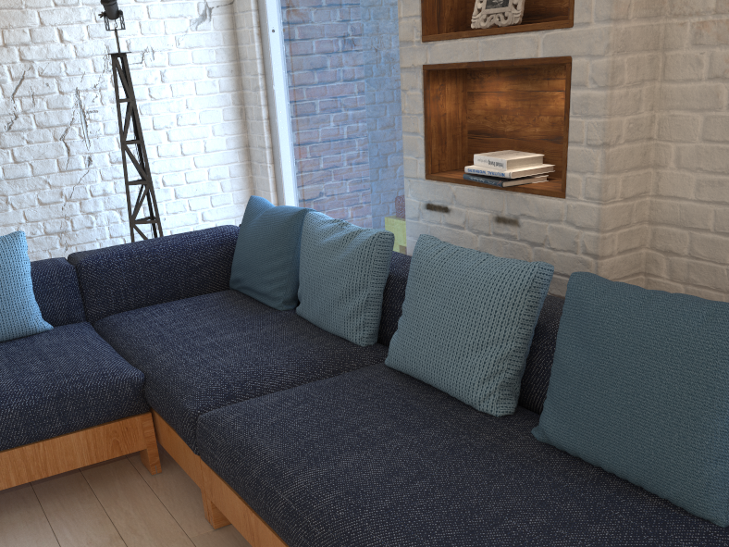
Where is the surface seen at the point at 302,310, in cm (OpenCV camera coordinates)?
(-23, 14, 303)

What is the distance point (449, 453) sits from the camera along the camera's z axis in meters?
1.88

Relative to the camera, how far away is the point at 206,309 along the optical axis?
3.26 meters

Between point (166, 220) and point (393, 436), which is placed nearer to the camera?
point (393, 436)

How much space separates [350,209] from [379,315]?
1349mm

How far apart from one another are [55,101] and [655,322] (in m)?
3.35

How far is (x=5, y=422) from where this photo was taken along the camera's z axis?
96.9 inches

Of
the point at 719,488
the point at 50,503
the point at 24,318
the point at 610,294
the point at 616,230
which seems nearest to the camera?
the point at 719,488

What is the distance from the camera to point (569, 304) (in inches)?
75.1

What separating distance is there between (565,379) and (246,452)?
0.82 meters

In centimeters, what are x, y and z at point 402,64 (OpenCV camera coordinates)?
(13, -71, 297)

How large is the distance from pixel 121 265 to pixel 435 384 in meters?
1.70

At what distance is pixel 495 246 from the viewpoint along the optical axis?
2.69m

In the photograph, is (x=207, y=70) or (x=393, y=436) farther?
(x=207, y=70)

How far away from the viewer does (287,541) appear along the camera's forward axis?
1.80 m

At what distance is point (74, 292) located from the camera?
10.8ft

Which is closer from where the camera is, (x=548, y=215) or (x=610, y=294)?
(x=610, y=294)

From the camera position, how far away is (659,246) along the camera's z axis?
2.35 m

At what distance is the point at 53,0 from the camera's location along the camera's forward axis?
404 centimetres

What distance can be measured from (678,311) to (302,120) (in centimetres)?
290

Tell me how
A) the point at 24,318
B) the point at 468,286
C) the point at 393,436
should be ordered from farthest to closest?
the point at 24,318
the point at 468,286
the point at 393,436

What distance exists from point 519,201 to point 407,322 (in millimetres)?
528

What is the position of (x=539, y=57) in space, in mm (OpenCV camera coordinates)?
(483, -585, 2406)
